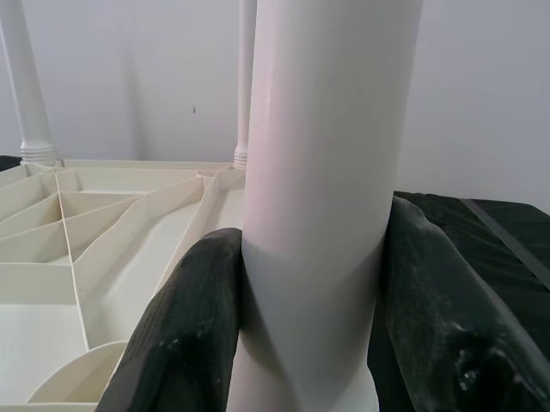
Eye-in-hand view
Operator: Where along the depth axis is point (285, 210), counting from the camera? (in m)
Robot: 0.072 m
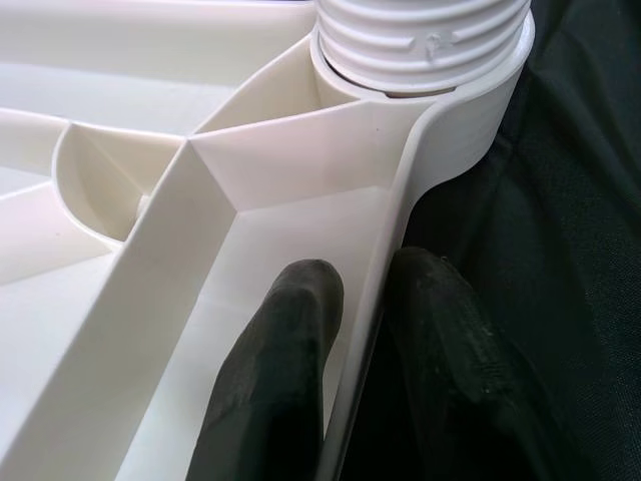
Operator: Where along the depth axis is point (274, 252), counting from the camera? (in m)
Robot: 0.133 m
